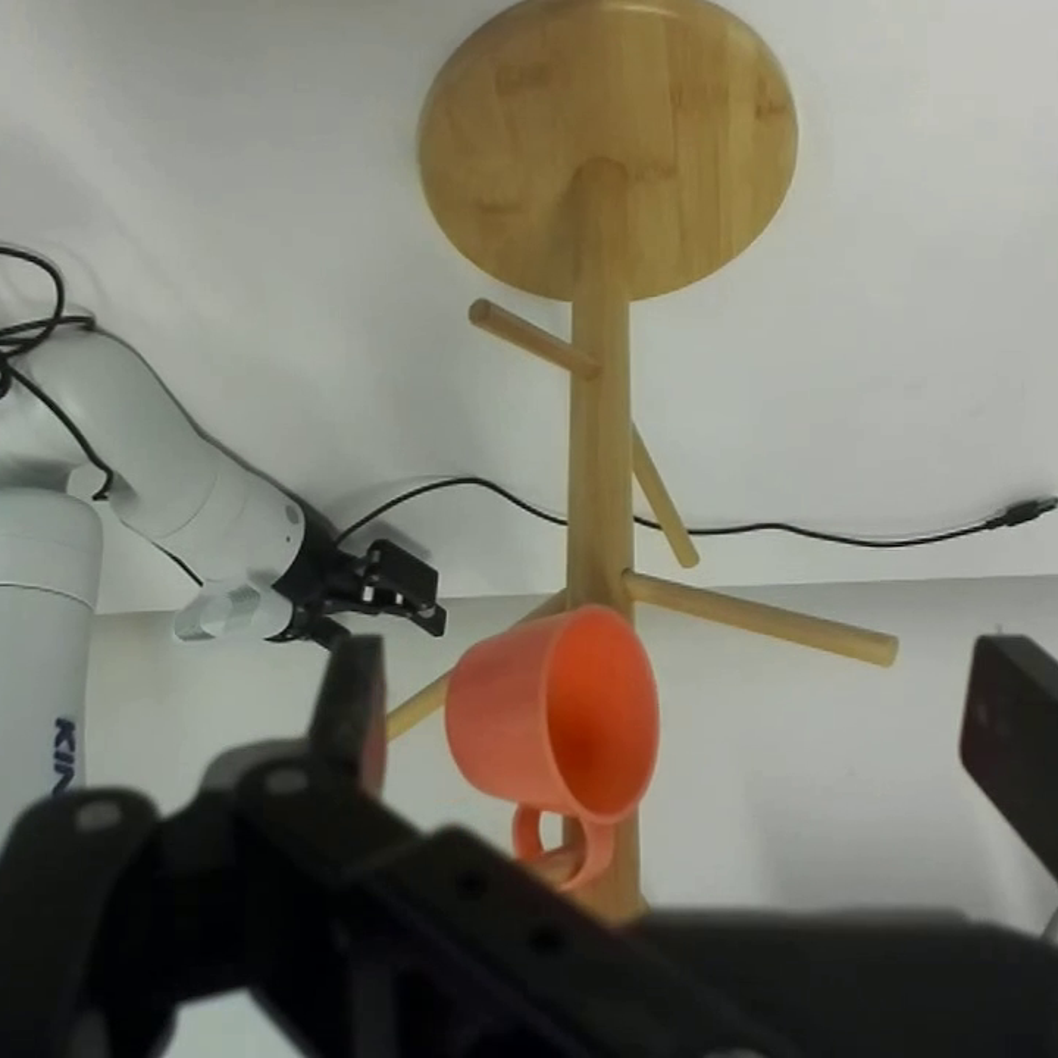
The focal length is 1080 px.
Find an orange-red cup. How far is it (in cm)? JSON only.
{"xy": [532, 722], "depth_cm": 28.2}
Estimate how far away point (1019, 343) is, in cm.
57.7
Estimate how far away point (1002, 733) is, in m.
0.149
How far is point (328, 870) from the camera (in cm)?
9.9
